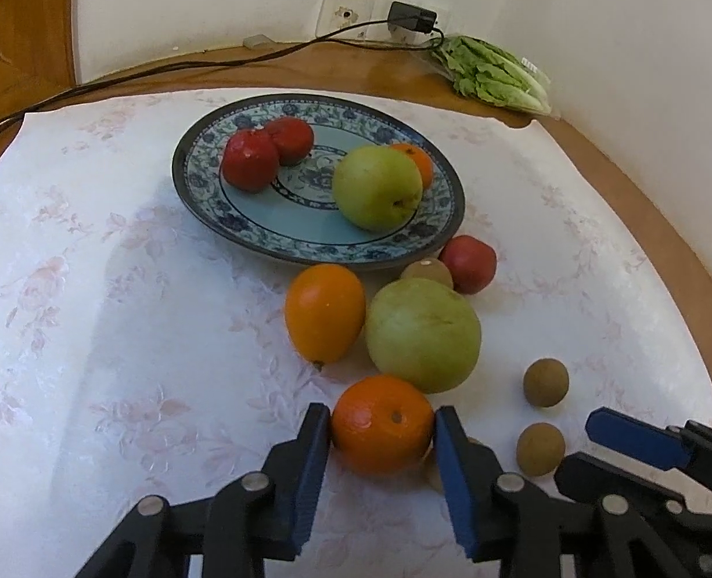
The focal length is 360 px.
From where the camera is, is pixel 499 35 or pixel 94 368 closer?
pixel 94 368

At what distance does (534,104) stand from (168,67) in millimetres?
476

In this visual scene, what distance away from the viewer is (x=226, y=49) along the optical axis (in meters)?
0.366

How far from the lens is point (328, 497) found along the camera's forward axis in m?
0.112

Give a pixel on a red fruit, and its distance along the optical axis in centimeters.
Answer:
(469, 264), 16.7 centimeters

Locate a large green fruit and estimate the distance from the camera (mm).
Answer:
(423, 333), 118 mm

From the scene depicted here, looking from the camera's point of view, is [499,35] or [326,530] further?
[499,35]

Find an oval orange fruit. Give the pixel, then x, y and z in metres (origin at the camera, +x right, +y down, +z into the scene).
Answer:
(325, 313), at (-0.011, 0.009, 0.127)

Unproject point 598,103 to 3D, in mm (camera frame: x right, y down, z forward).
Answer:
(450, -373, 495)

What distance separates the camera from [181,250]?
0.522ft

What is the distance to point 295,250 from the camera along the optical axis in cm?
16.3

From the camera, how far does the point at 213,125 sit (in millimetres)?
203

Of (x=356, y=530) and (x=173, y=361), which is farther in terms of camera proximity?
(x=173, y=361)

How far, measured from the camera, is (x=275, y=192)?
0.192 metres

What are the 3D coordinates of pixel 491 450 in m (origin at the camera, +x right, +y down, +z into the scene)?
(0.037, 0.044, 0.086)

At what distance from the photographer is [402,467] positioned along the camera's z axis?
10.4 cm

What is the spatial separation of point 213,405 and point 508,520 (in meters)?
0.107

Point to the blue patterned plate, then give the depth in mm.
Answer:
[208,200], 170 mm

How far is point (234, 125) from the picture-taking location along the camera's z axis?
0.707 feet

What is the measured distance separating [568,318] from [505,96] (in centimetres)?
38.1

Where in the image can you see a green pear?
(377,187)

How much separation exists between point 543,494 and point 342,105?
275mm
